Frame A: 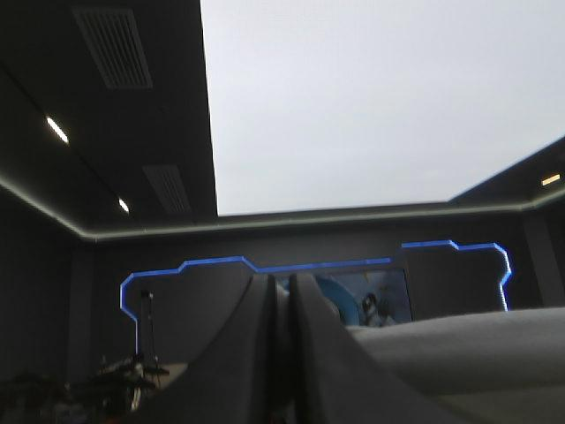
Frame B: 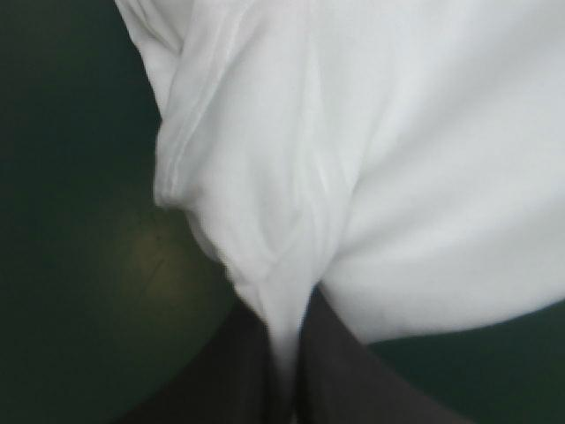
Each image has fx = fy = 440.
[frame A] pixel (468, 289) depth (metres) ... 5.9
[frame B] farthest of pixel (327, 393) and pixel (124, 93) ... pixel (124, 93)
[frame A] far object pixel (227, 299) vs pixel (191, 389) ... pixel (227, 299)
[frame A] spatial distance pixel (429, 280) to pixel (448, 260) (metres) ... 0.4
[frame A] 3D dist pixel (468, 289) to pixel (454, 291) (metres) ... 0.2
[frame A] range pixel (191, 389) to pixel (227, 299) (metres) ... 5.4
